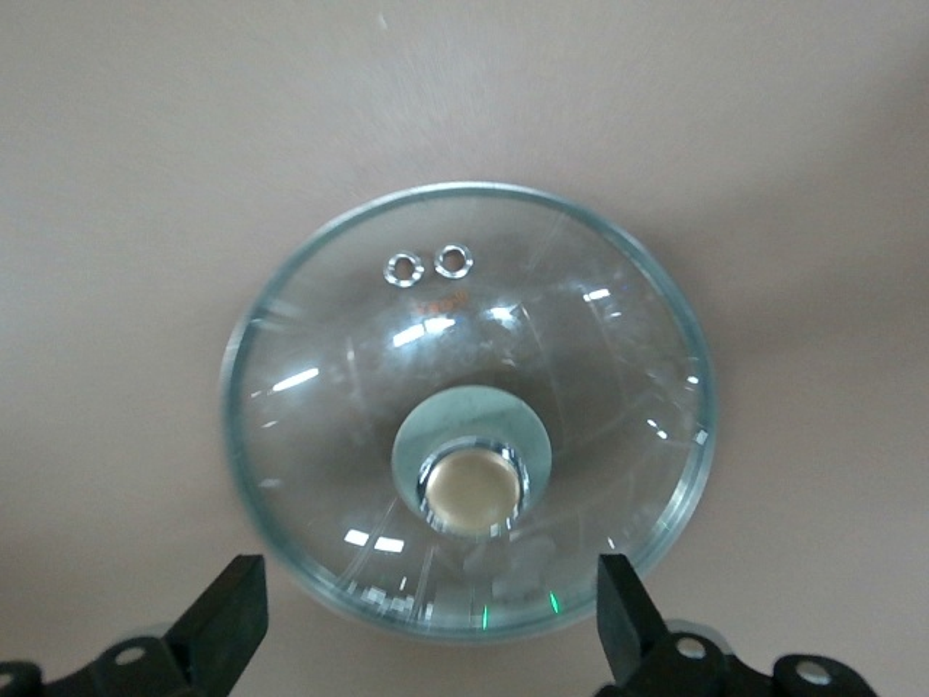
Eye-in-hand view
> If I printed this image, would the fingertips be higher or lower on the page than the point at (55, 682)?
The fingertips are higher in the image.
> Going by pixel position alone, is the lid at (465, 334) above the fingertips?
Yes.
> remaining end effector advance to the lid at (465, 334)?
Close to 4.1 inches.
